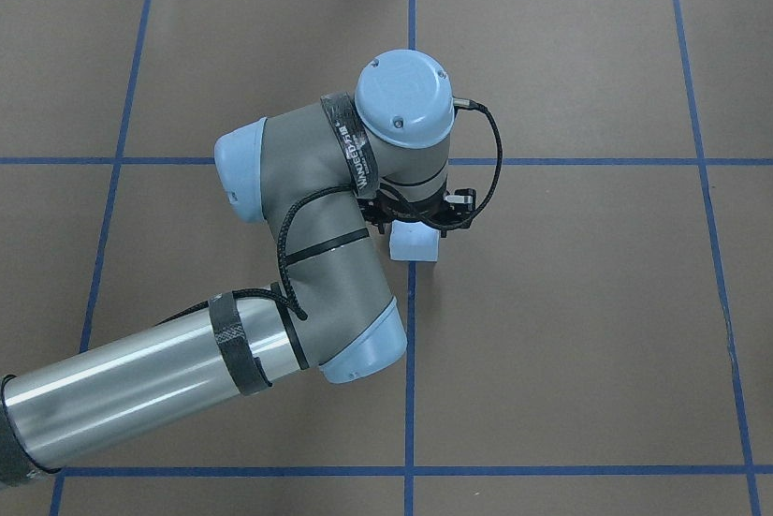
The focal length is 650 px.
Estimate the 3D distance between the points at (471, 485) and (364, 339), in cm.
33.5
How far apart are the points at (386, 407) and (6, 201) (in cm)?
57.3
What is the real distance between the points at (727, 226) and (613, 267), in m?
0.17
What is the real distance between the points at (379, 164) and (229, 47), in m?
0.55
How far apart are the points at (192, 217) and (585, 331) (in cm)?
53.0
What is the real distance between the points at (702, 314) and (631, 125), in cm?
28.1
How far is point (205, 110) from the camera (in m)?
0.93
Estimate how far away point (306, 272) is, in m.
0.51
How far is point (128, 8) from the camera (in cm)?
98.3
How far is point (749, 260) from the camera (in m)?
0.85
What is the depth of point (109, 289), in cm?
82.8
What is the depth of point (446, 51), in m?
0.97
